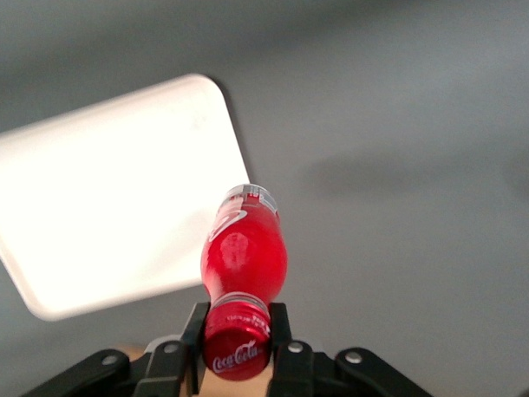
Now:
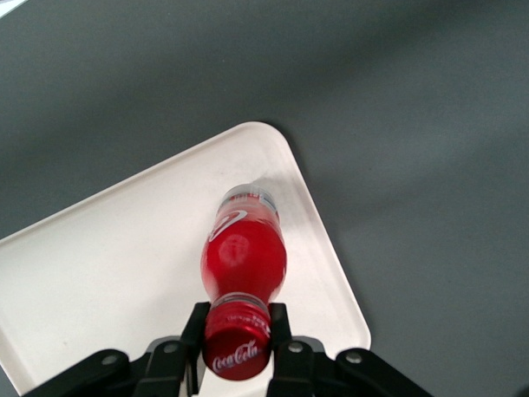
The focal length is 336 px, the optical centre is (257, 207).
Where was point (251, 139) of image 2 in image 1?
[197, 90]
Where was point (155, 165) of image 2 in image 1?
[124, 99]
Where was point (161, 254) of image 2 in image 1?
[122, 169]
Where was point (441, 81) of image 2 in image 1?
[341, 68]
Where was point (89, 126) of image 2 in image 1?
[75, 61]
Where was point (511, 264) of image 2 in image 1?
[374, 210]
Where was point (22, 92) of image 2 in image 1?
[21, 24]
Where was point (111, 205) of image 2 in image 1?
[87, 126]
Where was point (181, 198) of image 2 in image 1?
[141, 128]
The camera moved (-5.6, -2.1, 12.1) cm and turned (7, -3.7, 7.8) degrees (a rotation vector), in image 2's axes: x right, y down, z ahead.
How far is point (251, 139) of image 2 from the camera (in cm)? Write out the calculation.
Same point in image 1: (197, 90)
Lens distortion: small
With the camera's turn undone = (197, 90) rotated by (-7, 3.7, -7.8) degrees = (209, 142)
Parallax in x = 209 - 251 = -42 px
Pixels from centre = 209 - 257 = -48 px
Depth = (focal length × move right - pixels from centre × move ahead) / parallax = (336 × (-5.6) - (-48) × 12.1) / (-42) = (-1881.6 - (-580.8)) / (-42) = -1300.8 / (-42) = 31.0 cm
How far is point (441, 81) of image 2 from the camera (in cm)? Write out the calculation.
Same point in image 1: (341, 68)
Lens distortion: small
With the camera's turn undone = (341, 68) rotated by (-7, 3.7, -7.8) degrees = (344, 101)
Parallax in x = 344 - 441 = -97 px
Pixels from centre = 344 - 257 = 87 px
Depth = (focal length × move right - pixels from centre × move ahead) / parallax = (336 × (-5.6) - 87 × 12.1) / (-97) = (-1881.6 - 1052.7) / (-97) = -2934.3 / (-97) = 30.3 cm
